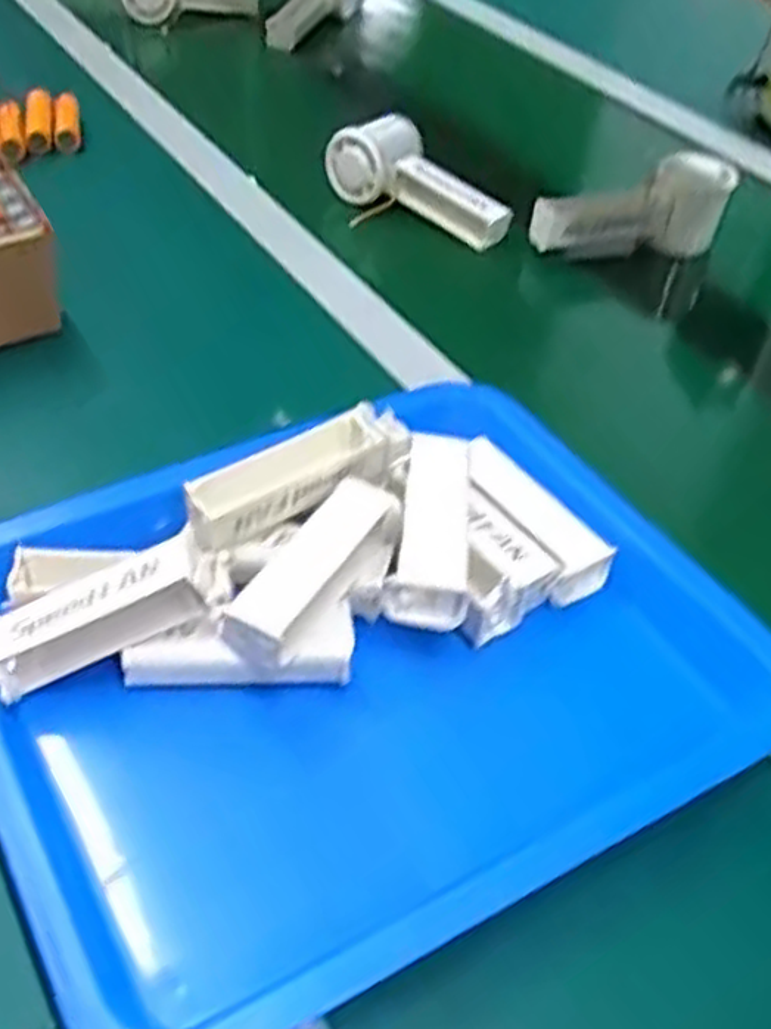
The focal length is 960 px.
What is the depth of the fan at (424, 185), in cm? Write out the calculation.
Edge pixels: (325, 146), (513, 215)
True size ≈ 15.7 cm
Apparent size = √((513 - 325)² + (215 - 146)²) = 200 px
Depth = focal length × true size / apparent size = 960 × 15.7 / 200 = 75.4 cm
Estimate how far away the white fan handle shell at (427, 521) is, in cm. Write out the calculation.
Edge pixels: (455, 437), (419, 629)
True size ≈ 9.2 cm
Apparent size = √((455 - 419)² + (629 - 437)²) = 195 px
Depth = focal length × true size / apparent size = 960 × 9.2 / 195 = 45.3 cm
